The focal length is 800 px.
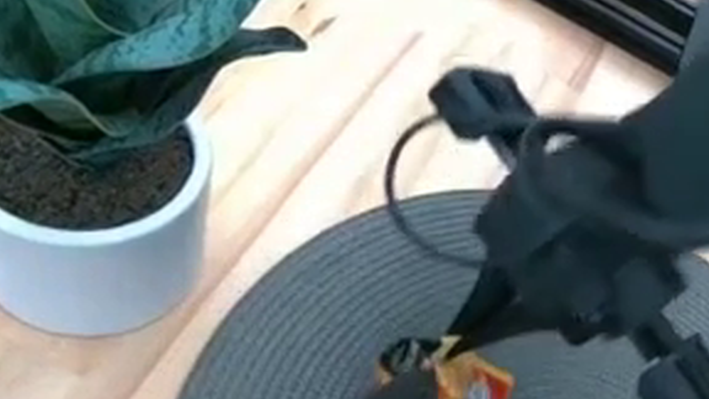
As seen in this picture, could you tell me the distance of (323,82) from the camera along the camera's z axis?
49.4 centimetres

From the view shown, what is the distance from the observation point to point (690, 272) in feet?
1.495

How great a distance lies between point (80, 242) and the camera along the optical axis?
0.319m

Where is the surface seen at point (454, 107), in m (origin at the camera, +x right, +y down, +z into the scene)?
(0.043, -0.039, 0.343)

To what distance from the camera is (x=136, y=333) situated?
0.379m

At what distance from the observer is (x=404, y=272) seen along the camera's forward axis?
0.421 metres

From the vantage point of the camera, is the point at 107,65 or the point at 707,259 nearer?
the point at 107,65

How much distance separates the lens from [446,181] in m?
0.467

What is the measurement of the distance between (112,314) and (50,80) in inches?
4.36

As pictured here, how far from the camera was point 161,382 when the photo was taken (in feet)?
1.201

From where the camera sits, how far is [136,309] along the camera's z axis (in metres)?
0.368

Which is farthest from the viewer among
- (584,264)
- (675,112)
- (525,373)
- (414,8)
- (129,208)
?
(414,8)

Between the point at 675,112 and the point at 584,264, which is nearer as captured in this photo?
the point at 675,112

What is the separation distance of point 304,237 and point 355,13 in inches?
7.16

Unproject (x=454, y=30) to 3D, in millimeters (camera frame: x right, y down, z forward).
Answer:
(68, -114, 547)

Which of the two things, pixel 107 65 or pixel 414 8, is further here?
pixel 414 8

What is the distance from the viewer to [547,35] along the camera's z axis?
1.865ft

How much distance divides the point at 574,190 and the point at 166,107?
0.136 m

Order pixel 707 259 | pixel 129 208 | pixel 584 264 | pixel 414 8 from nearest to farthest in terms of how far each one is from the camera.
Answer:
pixel 584 264 < pixel 129 208 < pixel 707 259 < pixel 414 8

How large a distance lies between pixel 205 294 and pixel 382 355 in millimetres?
88

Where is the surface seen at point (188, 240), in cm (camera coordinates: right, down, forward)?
(-6.8, 1.8, 35.8)

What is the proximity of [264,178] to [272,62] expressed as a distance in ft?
0.281
